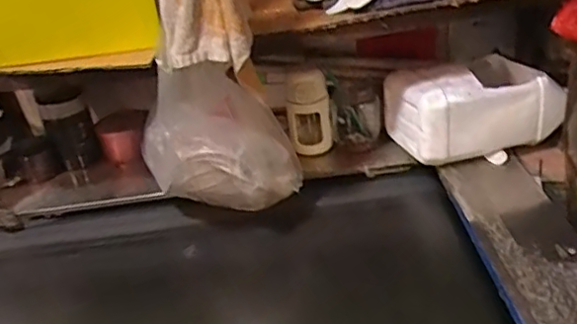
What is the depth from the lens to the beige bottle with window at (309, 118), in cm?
104.2
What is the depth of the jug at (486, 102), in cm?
102.5
